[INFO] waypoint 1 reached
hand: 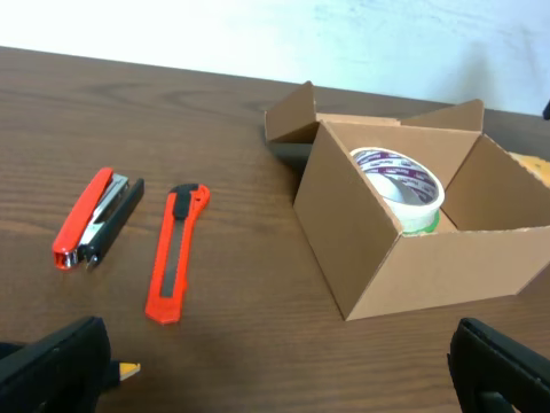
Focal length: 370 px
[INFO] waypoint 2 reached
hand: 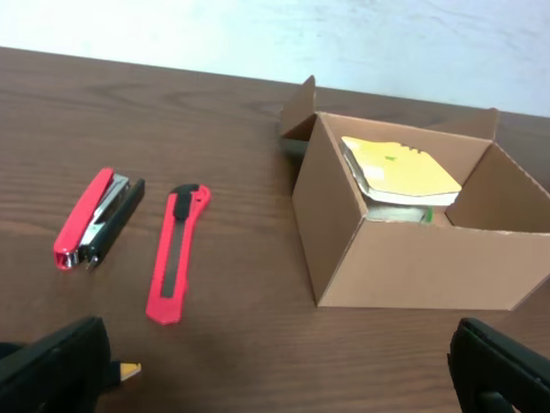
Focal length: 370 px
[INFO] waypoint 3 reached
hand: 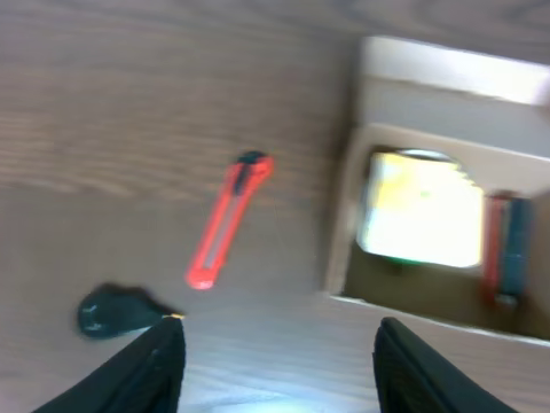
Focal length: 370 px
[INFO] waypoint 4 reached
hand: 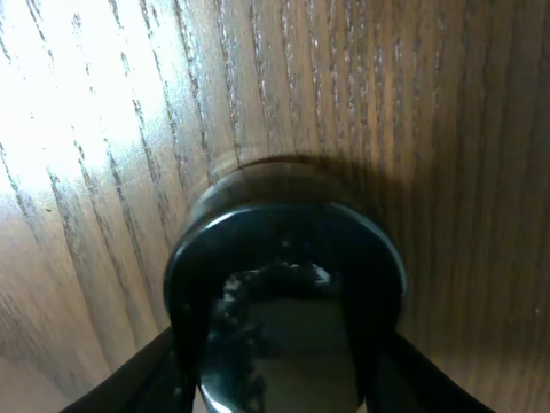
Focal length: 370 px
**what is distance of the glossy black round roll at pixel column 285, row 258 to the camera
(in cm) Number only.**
6.8

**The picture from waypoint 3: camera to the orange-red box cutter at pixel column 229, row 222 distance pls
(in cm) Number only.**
37.9

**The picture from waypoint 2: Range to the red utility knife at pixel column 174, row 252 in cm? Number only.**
29.6

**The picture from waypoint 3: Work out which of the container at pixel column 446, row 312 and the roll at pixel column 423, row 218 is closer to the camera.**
roll

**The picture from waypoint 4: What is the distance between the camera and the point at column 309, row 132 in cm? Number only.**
7.3

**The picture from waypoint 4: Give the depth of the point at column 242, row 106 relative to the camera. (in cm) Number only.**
7.1

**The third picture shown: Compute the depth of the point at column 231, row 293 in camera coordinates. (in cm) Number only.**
36.4

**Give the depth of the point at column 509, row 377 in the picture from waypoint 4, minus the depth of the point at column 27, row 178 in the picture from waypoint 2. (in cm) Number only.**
-22.4

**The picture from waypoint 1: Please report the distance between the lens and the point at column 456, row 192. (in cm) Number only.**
40.7

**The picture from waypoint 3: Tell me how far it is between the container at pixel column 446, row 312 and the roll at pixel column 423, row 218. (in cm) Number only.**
13.5

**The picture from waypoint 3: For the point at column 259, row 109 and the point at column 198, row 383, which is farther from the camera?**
point at column 259, row 109

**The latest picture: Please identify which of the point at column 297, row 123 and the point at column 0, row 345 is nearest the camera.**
point at column 297, row 123

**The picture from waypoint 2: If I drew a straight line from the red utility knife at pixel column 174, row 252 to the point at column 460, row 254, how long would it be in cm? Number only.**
21.4

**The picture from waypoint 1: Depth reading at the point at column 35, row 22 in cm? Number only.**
48.7

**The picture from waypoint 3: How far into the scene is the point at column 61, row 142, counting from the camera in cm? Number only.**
40.3

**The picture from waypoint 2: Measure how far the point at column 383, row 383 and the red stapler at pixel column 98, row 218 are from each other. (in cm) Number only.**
24.0

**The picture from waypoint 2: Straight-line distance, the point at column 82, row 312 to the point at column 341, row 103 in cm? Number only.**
49.4

